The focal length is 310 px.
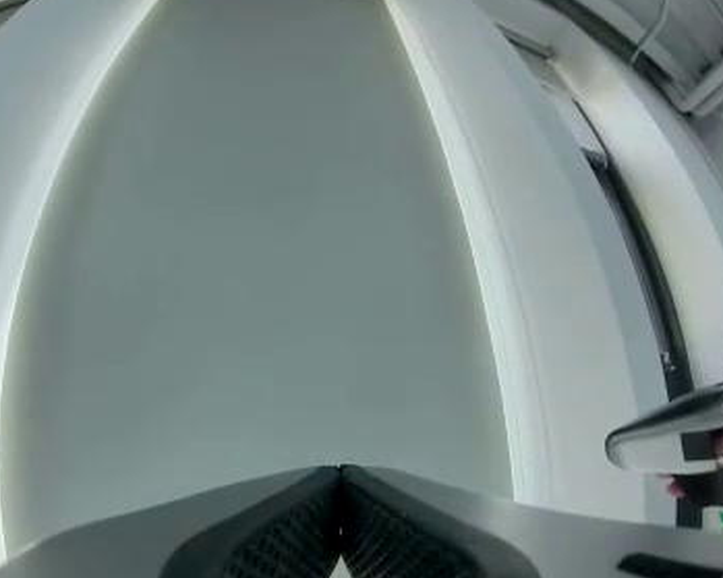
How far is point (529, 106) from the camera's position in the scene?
0.491 metres

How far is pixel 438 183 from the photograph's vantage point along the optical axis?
618 mm

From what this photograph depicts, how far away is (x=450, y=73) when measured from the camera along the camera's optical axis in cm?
66.6

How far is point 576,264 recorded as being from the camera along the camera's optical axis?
406 mm

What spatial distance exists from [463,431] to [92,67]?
106.0cm

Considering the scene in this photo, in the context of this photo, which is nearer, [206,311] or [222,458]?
[222,458]

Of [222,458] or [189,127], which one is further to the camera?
[189,127]

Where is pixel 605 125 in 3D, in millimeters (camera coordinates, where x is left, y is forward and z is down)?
(-1013, 1062, -693)

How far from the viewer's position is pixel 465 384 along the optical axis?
18.69 inches

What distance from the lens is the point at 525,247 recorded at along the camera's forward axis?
1.608 feet

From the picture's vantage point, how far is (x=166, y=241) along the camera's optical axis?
1.404ft

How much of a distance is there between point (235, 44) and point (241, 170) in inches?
17.17

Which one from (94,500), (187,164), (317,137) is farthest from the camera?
(317,137)

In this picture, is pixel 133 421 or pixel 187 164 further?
pixel 187 164

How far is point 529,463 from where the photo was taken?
0.431 metres

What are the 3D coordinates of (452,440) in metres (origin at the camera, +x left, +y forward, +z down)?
(-0.142, 0.437, 0.228)

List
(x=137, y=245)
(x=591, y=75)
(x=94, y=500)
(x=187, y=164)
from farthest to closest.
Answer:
(x=591, y=75)
(x=187, y=164)
(x=137, y=245)
(x=94, y=500)

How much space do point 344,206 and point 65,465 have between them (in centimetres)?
58.4

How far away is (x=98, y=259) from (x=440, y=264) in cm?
55.8

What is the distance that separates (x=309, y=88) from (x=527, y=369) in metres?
0.706

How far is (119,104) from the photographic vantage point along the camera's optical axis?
49.6 cm

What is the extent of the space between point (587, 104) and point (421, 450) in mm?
1553

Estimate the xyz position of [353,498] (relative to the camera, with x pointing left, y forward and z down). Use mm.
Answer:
(2, 88, 67)
